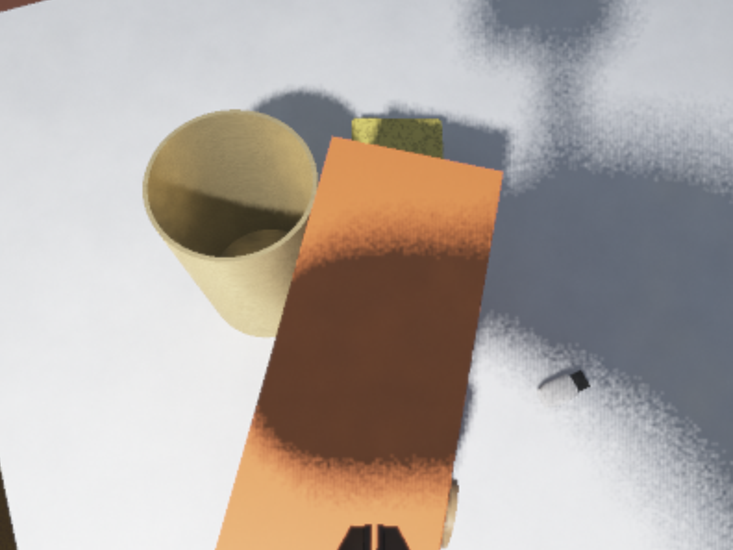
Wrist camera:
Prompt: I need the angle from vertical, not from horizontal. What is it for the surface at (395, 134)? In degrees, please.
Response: 90

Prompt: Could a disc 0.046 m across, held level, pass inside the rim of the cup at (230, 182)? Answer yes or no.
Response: yes

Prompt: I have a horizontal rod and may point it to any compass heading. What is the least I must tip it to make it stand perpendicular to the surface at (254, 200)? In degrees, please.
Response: 0

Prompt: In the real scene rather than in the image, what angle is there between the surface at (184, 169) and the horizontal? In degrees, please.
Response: 90

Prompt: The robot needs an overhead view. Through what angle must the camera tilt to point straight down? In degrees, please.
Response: 22

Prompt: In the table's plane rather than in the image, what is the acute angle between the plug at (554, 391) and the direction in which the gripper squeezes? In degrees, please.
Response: 25

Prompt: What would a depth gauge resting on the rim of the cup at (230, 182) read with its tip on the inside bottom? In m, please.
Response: 0.127

